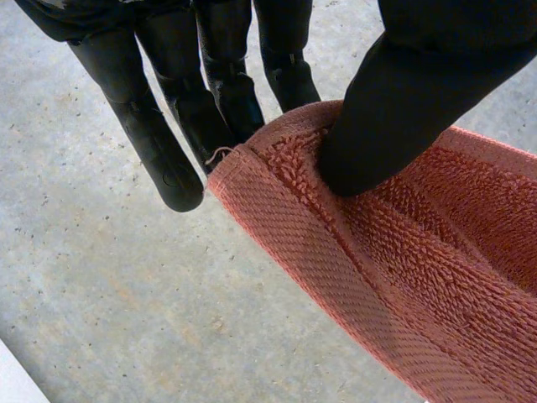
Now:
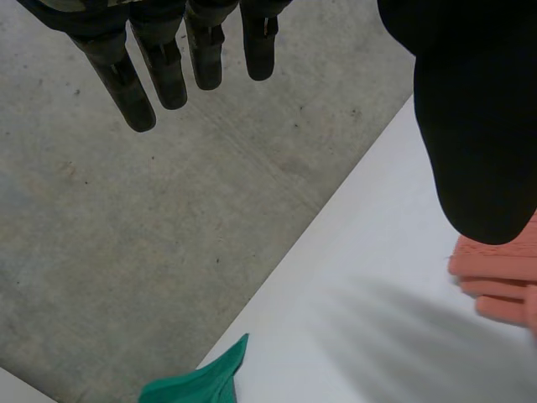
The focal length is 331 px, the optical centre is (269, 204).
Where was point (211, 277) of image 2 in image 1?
out of view
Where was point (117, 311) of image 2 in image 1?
out of view
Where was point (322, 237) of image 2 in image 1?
out of view
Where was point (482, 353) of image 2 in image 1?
out of view
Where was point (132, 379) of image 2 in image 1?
out of view
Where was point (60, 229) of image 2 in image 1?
[205, 378]
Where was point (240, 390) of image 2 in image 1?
out of view
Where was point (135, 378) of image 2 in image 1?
out of view
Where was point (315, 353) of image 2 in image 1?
out of view
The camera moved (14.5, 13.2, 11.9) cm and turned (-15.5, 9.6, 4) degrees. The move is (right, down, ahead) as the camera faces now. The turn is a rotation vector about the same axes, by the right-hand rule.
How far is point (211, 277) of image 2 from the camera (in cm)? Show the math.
Same point in image 1: out of view, so can't triangulate
Estimated depth ~ 63.7 cm
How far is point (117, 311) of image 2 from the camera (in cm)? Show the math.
Same point in image 1: out of view, so can't triangulate
Estimated depth ~ 59.9 cm
